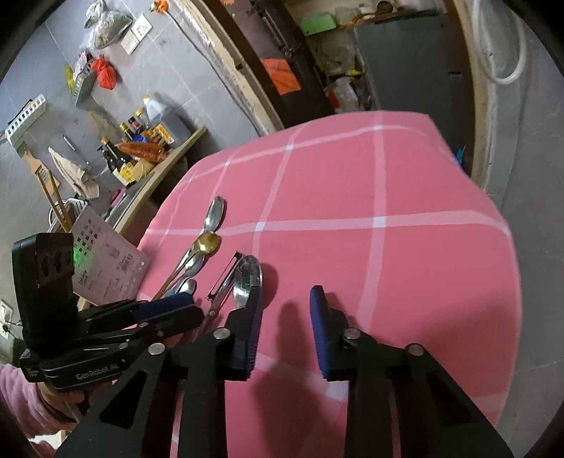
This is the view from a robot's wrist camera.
In camera coordinates, the round spoon at (249, 278) has a depth of sixteen centimetres.
In camera coordinates, the surface at (457, 238) has a depth of ten centimetres.
In camera coordinates, the white perforated utensil basket at (105, 261) has a depth of twenty-two centimetres.
In camera coordinates, the surface at (165, 172) has a depth of fifty-nine centimetres.
In camera coordinates, the surface at (368, 211) has a depth of fourteen centimetres.
